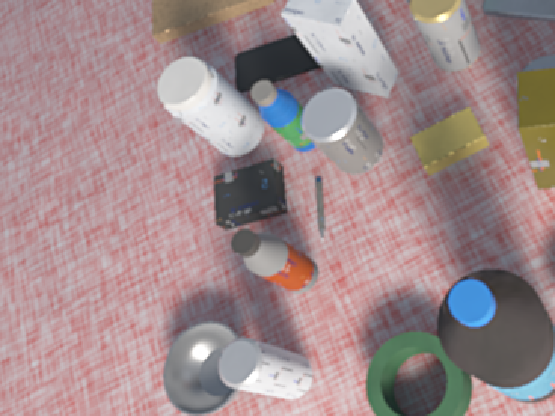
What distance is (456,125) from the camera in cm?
81.0

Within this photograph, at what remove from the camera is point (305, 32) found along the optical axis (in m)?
0.829

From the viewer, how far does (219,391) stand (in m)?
0.865

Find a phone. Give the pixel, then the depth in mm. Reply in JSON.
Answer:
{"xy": [273, 62], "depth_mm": 1010}

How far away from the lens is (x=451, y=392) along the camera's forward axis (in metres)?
0.684

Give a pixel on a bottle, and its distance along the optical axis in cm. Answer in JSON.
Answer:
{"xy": [502, 335], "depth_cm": 46.6}

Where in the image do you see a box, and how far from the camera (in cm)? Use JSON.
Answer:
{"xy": [341, 41], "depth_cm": 80.1}
